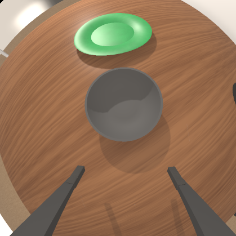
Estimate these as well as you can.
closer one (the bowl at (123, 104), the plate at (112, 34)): The bowl
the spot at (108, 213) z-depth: 144 mm
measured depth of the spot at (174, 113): 162 mm
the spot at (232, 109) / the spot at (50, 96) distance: 383 mm
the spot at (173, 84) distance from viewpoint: 170 mm
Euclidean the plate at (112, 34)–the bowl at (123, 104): 167 mm
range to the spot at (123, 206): 145 mm
